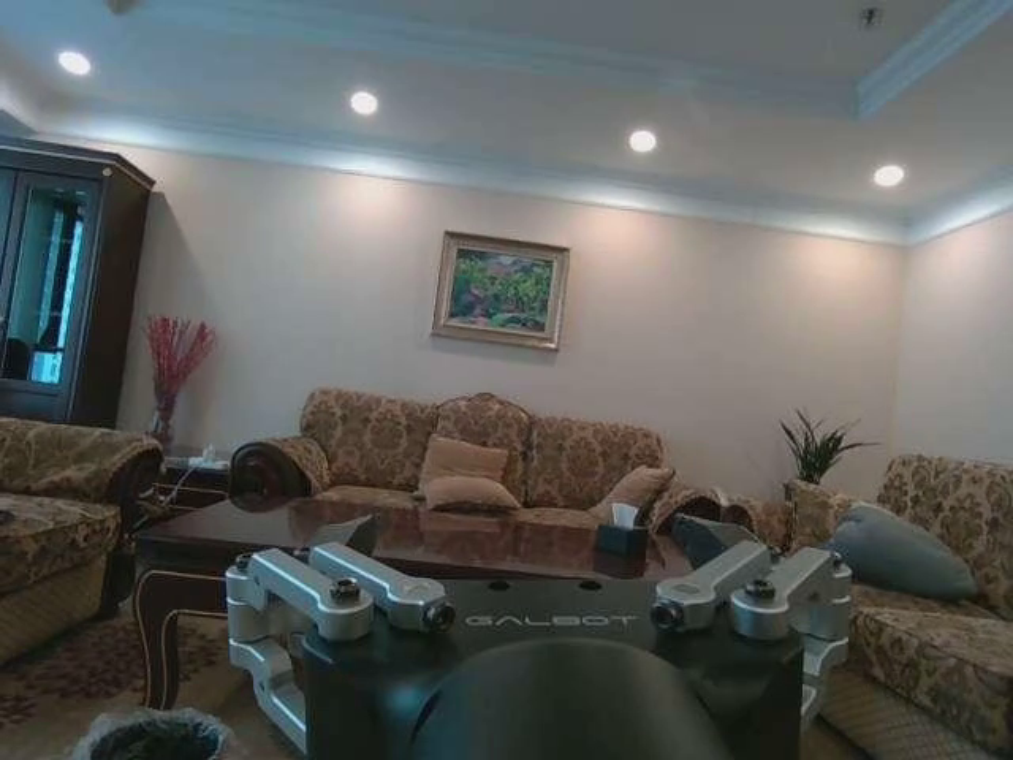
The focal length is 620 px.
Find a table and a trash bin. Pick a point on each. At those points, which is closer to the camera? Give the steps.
Table: pixel (398, 537), depth ≈ 188.3 cm
Trash bin: pixel (151, 735), depth ≈ 116.0 cm
Compare the depths: 116.0 < 188.3
Closer to the camera: trash bin
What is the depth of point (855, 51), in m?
2.692
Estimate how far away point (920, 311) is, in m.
3.848
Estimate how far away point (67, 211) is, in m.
3.365
